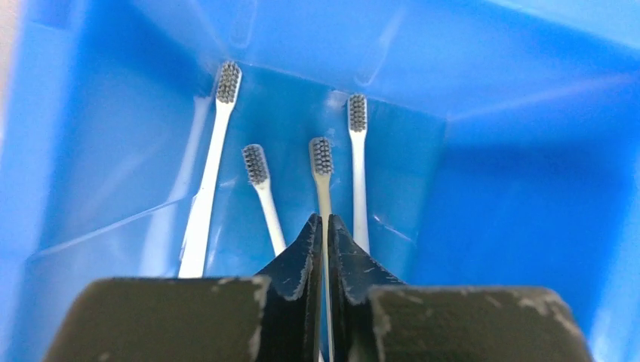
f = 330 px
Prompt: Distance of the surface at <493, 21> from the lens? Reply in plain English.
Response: Measured from the camera, the surface at <493, 21> is 9.2 centimeters away.

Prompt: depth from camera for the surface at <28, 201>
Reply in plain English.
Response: The surface at <28, 201> lies at roughly 7.6 centimeters from the camera.

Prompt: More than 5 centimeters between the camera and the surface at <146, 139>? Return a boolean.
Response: true

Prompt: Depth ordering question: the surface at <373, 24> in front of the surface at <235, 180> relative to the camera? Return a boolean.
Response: true

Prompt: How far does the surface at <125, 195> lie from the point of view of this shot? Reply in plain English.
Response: Along the camera's viewing axis, the surface at <125, 195> is 11.3 centimeters out.

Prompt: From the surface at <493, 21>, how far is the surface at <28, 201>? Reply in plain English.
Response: Measured in 3D, the distance from the surface at <493, 21> to the surface at <28, 201> is 12.9 centimeters.

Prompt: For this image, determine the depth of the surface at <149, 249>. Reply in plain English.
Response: Judging by eye, the surface at <149, 249> is 14.0 centimeters from the camera.

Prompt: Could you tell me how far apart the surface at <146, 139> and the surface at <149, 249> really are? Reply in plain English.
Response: Between the surface at <146, 139> and the surface at <149, 249>, the distance is 5.1 centimeters.

